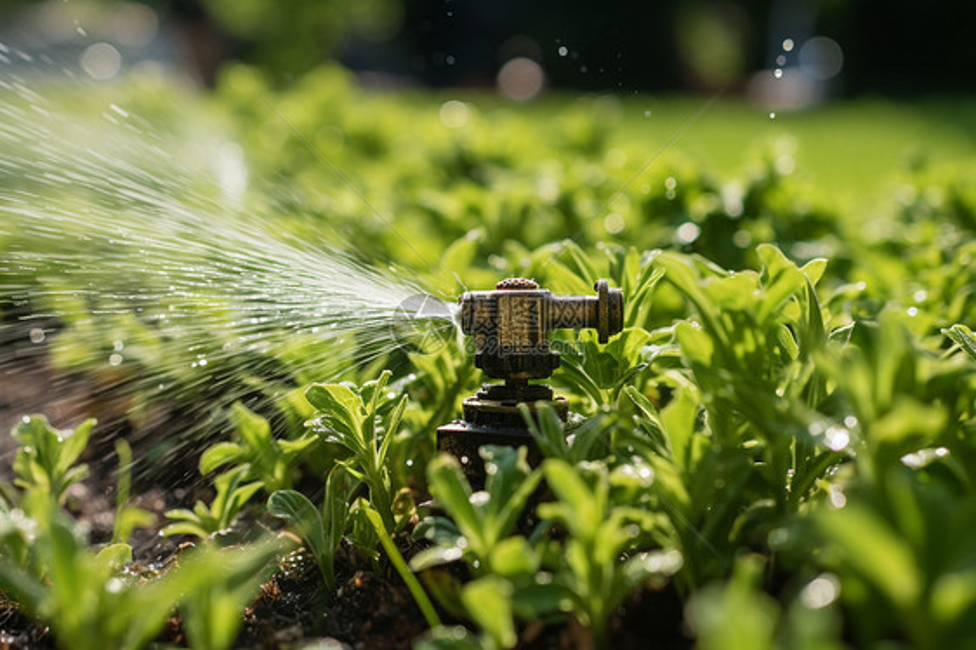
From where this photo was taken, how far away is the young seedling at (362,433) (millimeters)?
671 millimeters
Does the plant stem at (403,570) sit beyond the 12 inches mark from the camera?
yep
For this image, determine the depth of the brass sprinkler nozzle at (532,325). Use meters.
0.668 meters
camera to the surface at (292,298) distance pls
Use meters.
0.816 meters
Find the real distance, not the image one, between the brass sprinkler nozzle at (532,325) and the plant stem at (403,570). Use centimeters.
12.2 centimeters
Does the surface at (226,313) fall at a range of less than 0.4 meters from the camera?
nope
